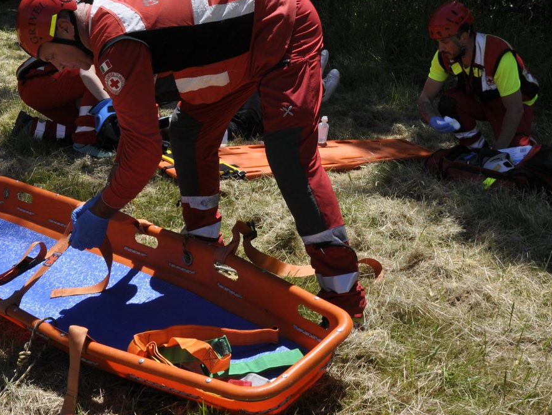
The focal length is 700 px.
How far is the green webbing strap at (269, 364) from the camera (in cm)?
291.2
